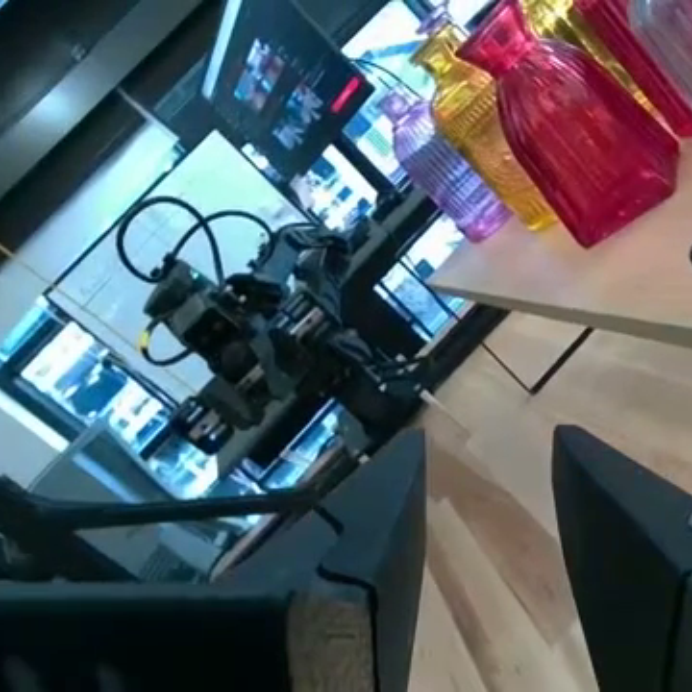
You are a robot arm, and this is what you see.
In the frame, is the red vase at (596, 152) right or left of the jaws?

Right

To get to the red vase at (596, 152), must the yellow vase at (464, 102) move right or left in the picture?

Right

